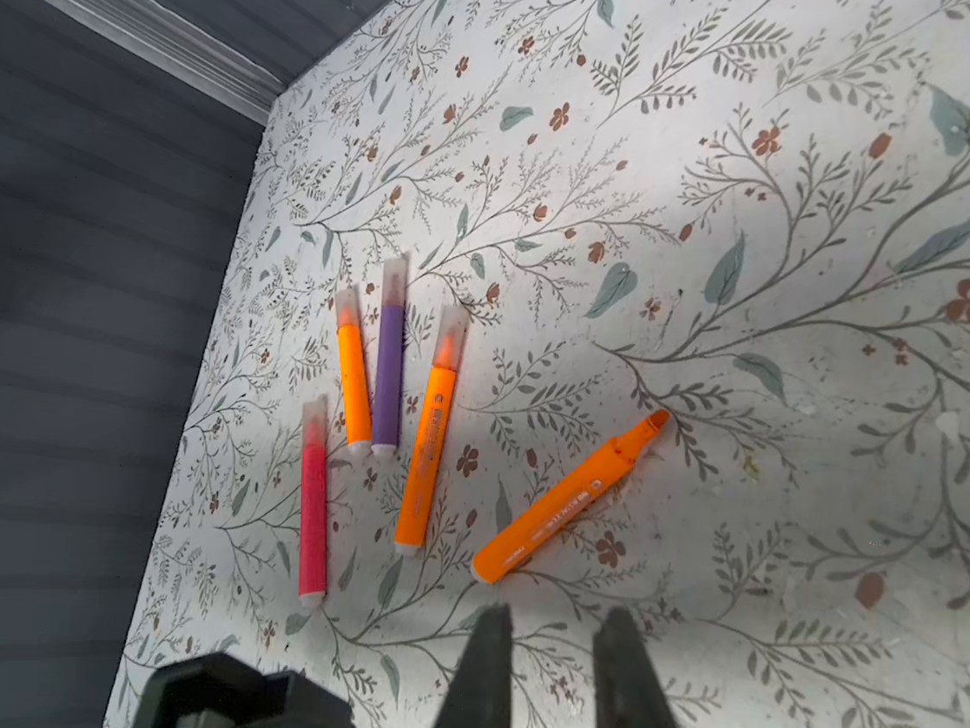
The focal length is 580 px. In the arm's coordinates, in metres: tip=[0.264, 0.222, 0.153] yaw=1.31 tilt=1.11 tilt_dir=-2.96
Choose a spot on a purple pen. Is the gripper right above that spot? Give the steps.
Purple pen: pixel (394, 281)
Going straight down, the gripper lands at: (552, 643)
Gap right in the picture ≈ -0.250 m
Gap up in the picture ≈ 0.209 m
Picture right, in the arm's axes = (cos(yaw), sin(yaw)) = (cos(1.31), sin(1.31)) = (0.258, 0.966)
Picture up, in the arm's axes = (-sin(yaw), cos(yaw)) = (-0.966, 0.258)
Move = gap right × picture right + gap up × picture up = -0.250 × (0.258, 0.966) + 0.209 × (-0.966, 0.258) = (-0.266, -0.188) m
Target = tip + move = (0.264, 0.222) + (-0.266, -0.188) = (-0.002, 0.034) m
Length of the move = √((-0.266)² + (-0.188)²) = 0.326 m
Lined up (within 0.02 m)? 0.326 ≥ 0.02, so no
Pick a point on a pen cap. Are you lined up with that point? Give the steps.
Pen cap: pixel (452, 320)
Going straight down, the gripper lands at: (552, 643)
Gap right in the picture ≈ -0.183 m
Gap up in the picture ≈ 0.159 m
Picture right, in the arm's axes = (cos(yaw), sin(yaw)) = (cos(1.31), sin(1.31)) = (0.258, 0.966)
Picture up, in the arm's axes = (-sin(yaw), cos(yaw)) = (-0.966, 0.258)
Move = gap right × picture right + gap up × picture up = -0.183 × (0.258, 0.966) + 0.159 × (-0.966, 0.258) = (-0.201, -0.136) m
Target = tip + move = (0.264, 0.222) + (-0.201, -0.136) = (0.063, 0.086) m
Length of the move = √((-0.201)² + (-0.136)²) = 0.243 m
Lined up (within 0.02 m)? 0.243 ≥ 0.02, so no
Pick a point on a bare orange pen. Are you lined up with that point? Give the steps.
Bare orange pen: pixel (354, 378)
Going straight down, the gripper lands at: (552, 643)
Gap right in the picture ≈ -0.285 m
Gap up in the picture ≈ 0.150 m
Picture right, in the arm's axes = (cos(yaw), sin(yaw)) = (cos(1.31), sin(1.31)) = (0.258, 0.966)
Picture up, in the arm's axes = (-sin(yaw), cos(yaw)) = (-0.966, 0.258)
Move = gap right × picture right + gap up × picture up = -0.285 × (0.258, 0.966) + 0.150 × (-0.966, 0.258) = (-0.218, -0.237) m
Target = tip + move = (0.264, 0.222) + (-0.218, -0.237) = (0.046, -0.015) m
Length of the move = √((-0.218)² + (-0.237)²) = 0.322 m
Lined up (within 0.02 m)? 0.322 ≥ 0.02, so no
